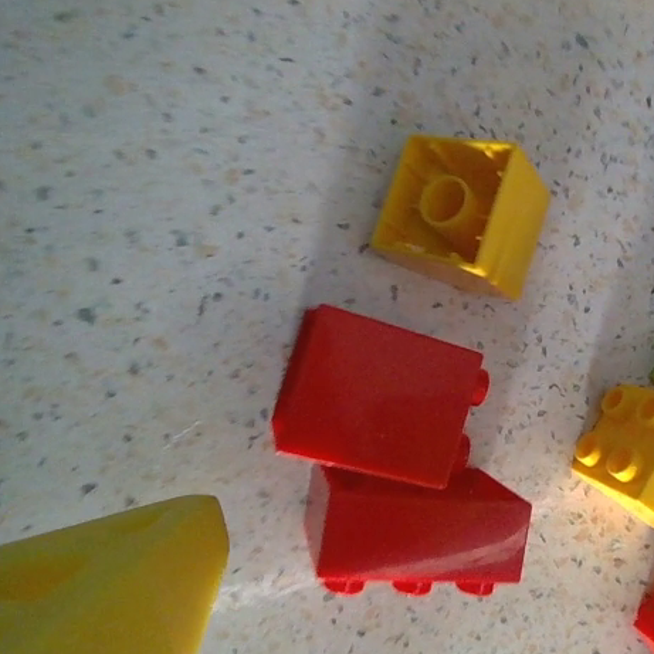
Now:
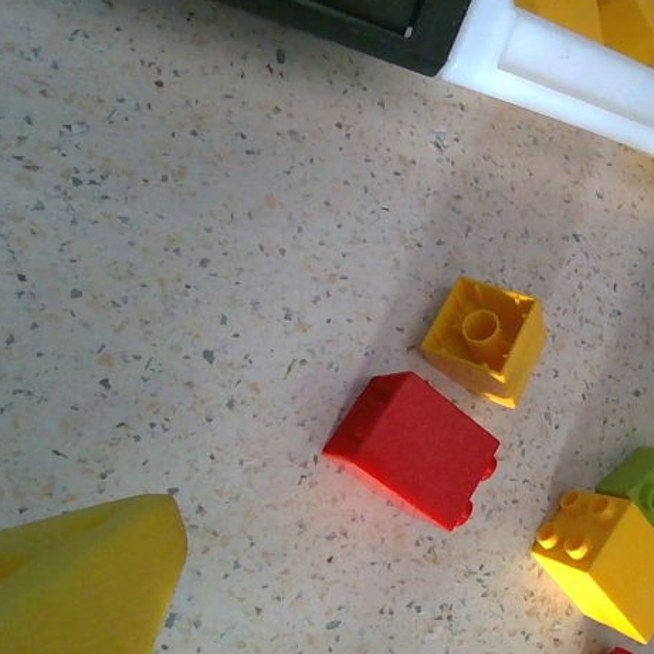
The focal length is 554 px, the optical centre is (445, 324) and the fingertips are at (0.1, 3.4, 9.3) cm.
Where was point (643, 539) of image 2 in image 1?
out of view
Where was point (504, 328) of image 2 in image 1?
[477, 197]
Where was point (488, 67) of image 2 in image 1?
out of view
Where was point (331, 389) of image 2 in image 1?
[264, 324]
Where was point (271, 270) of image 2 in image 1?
[142, 183]
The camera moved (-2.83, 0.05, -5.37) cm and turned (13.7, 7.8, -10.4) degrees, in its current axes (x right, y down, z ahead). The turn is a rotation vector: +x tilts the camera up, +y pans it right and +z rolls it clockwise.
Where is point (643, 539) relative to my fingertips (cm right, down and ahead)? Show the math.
Match in image 1: out of view, so can't triangulate
Depth by eye ≈ 19.6 cm
Right of the camera = (x − centre x) × depth ÷ focal length = (643 − 445) × 19.6 ÷ 554 = 7.0 cm
Down from the camera = (y − centre y) × depth ÷ focal length = (539 − 324) × 19.6 ÷ 554 = 7.6 cm
From the fingertips = (right, down, depth) − fingertips = (7.0, 7.6, 19.6) − (0.1, 3.4, 9.3) = (6.9, 4.2, 10.3) cm
Between the fingers? no
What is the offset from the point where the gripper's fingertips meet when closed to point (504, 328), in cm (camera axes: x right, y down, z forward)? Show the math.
Match in image 1: (477, 197)
Lens distortion: small
Corrected for the turn = (477, 197) rotated by (-13.7, -7.8, 10.4) degrees = (412, 332)
Disparity in x = 412 − 504 = -92 px
Pixels from centre = 412 − 445 = -33 px
Depth = (focal length × move right − pixels from centre × move ahead) ÷ disparity = (554 × (-2.83) − (-33) × (-5.37)) ÷ (-92) = (-1567.82 − 177.21) ÷ (-92) = -1745.03 ÷ (-92) = 19.0 cm
Right of the camera = (x − centre x) × depth ÷ focal length = (504 − 445) × 19.0 ÷ 554 = 2.0 cm
Down from the camera = (y − centre y) × depth ÷ focal length = (328 − 324) × 19.0 ÷ 554 = 0.1 cm
From the fingertips = (right, down, depth) − fingertips = (2.0, 0.1, 19.0) − (0.1, 3.4, 9.3) = (1.9, -3.3, 9.7) cm
Between the fingers? no
